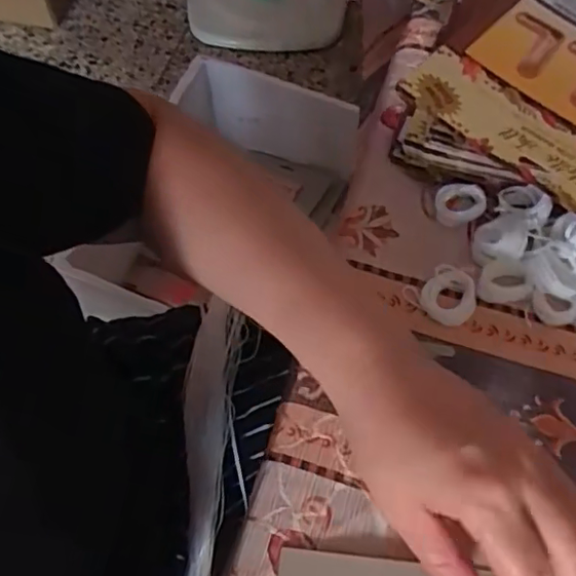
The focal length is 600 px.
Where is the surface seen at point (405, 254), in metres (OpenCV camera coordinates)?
(0.071, -0.020, 0.365)

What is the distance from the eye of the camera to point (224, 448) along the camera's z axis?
1.625 ft

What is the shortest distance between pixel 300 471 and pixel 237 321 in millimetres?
241

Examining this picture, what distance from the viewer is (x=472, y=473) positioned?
0.238 metres

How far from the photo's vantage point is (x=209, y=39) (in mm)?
1399

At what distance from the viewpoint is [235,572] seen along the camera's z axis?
0.930ft

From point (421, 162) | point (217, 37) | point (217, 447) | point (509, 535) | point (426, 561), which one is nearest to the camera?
point (509, 535)

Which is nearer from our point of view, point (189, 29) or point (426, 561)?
point (426, 561)

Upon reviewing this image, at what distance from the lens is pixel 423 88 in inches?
14.38

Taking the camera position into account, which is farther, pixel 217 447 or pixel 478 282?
pixel 217 447

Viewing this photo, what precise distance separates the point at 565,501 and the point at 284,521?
5.16 inches

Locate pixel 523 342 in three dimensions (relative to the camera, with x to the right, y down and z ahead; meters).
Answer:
(0.135, 0.032, 0.340)

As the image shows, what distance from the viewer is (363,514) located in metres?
0.295

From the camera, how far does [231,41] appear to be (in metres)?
1.388

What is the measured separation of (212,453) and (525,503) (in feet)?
0.990

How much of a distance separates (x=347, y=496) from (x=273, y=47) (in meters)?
1.251

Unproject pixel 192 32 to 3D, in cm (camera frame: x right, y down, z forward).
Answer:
(-21.1, -56.9, 141.6)

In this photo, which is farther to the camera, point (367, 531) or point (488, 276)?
point (488, 276)

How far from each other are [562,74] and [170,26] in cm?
122.4

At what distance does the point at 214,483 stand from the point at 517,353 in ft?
0.902

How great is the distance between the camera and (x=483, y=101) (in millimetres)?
367

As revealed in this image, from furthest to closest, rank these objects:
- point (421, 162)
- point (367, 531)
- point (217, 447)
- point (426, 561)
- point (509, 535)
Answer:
point (217, 447) → point (421, 162) → point (367, 531) → point (426, 561) → point (509, 535)

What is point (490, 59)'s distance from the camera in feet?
1.255
